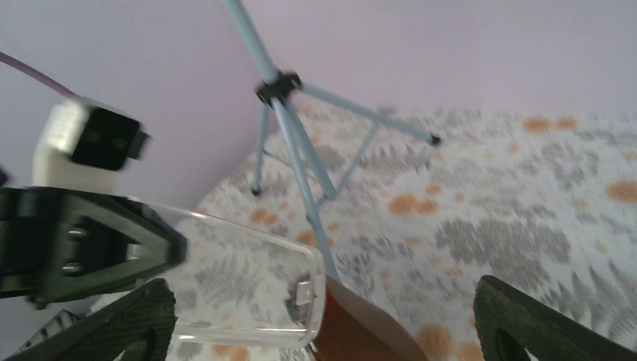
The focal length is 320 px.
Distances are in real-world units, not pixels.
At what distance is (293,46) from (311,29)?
0.281ft

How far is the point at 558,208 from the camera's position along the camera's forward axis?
413 millimetres

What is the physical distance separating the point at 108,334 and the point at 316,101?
2.886 ft

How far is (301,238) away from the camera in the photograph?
0.56 meters

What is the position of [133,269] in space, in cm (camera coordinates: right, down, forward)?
(-10.8, 5.0, 18.5)

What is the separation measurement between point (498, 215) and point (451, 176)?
0.350ft

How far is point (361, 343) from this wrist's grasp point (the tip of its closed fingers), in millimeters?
168

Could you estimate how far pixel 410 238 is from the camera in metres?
0.47

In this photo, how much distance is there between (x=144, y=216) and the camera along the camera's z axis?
0.20 m

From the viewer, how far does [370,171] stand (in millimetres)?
617

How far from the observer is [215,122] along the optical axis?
82.4 centimetres

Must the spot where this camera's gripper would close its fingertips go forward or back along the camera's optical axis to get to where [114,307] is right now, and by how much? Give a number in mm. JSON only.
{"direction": "back", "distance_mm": 21}

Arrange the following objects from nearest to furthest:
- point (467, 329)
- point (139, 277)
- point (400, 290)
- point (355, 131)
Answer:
point (139, 277)
point (467, 329)
point (400, 290)
point (355, 131)

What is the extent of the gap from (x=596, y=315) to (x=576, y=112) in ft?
1.14

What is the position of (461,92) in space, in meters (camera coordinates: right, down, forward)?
(0.273, -0.176, 0.618)

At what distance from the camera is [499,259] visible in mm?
395

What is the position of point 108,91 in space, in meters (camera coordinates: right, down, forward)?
(-0.427, -0.186, 0.645)

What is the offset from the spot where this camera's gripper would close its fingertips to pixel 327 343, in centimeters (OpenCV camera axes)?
(0.4, 8.0, 13.4)

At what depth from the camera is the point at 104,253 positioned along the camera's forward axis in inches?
8.15

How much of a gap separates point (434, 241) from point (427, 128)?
0.28 metres

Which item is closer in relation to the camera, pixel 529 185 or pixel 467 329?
pixel 467 329

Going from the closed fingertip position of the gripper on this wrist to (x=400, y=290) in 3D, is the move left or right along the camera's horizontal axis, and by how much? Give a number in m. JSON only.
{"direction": "right", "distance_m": 0.102}

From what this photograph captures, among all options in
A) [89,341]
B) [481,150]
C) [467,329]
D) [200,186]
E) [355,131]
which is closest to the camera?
[89,341]

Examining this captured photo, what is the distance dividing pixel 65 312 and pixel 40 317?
1.54 inches

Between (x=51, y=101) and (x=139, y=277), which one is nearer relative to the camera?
(x=139, y=277)

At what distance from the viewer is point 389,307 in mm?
407

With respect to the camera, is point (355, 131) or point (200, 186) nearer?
point (355, 131)
